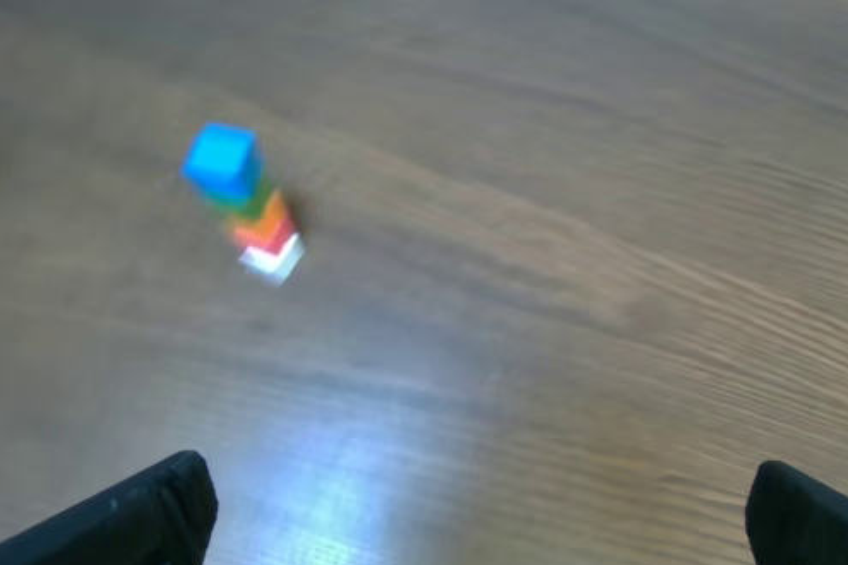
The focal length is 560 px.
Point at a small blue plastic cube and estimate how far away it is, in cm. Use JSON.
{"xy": [223, 168], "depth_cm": 28.6}
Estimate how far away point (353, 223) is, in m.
0.426
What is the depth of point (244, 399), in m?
0.376
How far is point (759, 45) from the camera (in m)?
0.537
